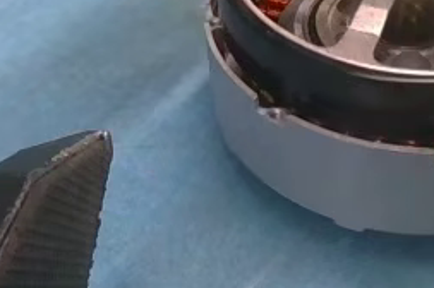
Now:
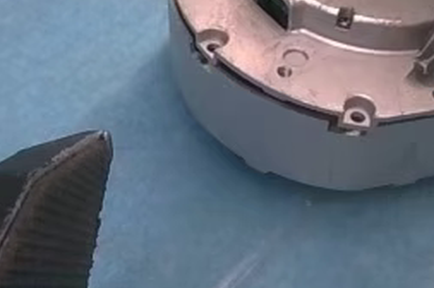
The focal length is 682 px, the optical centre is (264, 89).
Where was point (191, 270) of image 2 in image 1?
[216, 272]
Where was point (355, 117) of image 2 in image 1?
moved
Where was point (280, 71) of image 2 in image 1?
moved
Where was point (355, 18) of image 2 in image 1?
moved
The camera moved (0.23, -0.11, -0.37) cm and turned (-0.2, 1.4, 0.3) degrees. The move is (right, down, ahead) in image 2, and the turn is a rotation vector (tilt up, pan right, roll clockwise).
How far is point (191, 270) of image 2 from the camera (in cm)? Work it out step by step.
In image 1: (216, 272)
Lens distortion: small
Without the rotation = (216, 272) rotated by (0.2, -1.4, -0.3) degrees = (200, 270)
Parallax in x = 200 − 191 = 9 px, too small to triangulate
Depth ≈ 14.6 cm
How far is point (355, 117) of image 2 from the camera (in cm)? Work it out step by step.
In image 1: it moved, so can't triangulate
Depth ≈ 13.5 cm
